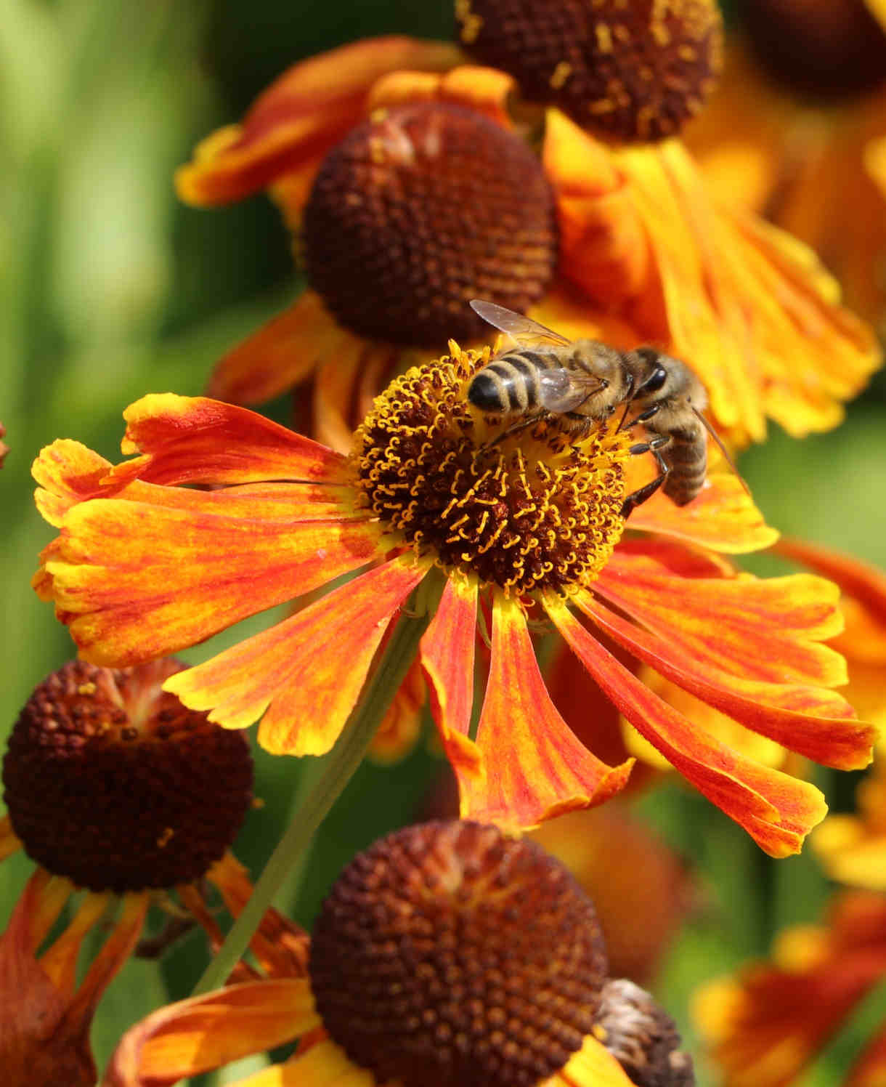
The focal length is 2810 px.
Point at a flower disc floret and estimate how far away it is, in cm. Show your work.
Pixel: (489, 482)
Edge pixels: (363, 424), (614, 543)
Span in pixels = √((614 − 363)² + (543 − 424)²) = 278 px
Actual span ≈ 1.9 cm
Distance = focal length × actual span / span in pixels = 2810 × 1.9 / 278 = 19.2 cm
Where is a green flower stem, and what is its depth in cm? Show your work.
Pixel: (320, 795)
Edge pixels: (200, 994), (428, 612)
Span in pixels = √((428 − 200)² + (994 − 612)²) = 445 px
Actual span ≈ 2.7 cm
Distance = focal length × actual span / span in pixels = 2810 × 2.7 / 445 = 17.0 cm
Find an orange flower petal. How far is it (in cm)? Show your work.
Pixel: (186, 571)
Edge pixels: (52, 591), (375, 545)
Span in pixels = √((375 − 52)² + (591 − 545)²) = 326 px
Actual span ≈ 2.0 cm
Distance = focal length × actual span / span in pixels = 2810 × 2.0 / 326 = 17.2 cm
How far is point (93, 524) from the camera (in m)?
0.173
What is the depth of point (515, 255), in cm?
23.0
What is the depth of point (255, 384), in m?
0.241
